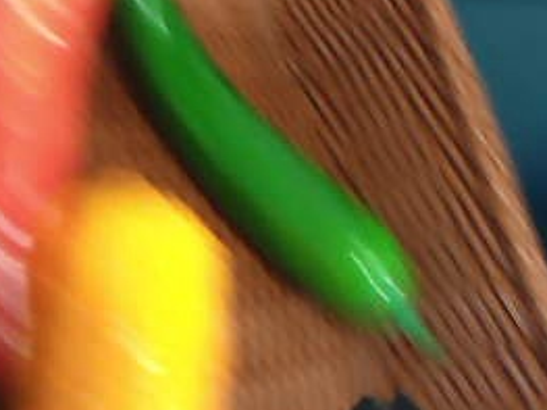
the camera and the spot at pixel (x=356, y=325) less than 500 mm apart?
Yep.

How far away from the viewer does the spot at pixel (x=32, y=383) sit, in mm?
The spot at pixel (x=32, y=383) lies at roughly 228 mm from the camera.

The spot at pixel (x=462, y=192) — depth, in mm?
From the viewpoint of this photo, the spot at pixel (x=462, y=192) is 309 mm away.

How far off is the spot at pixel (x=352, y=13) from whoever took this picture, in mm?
The spot at pixel (x=352, y=13) has a depth from the camera of 347 mm.

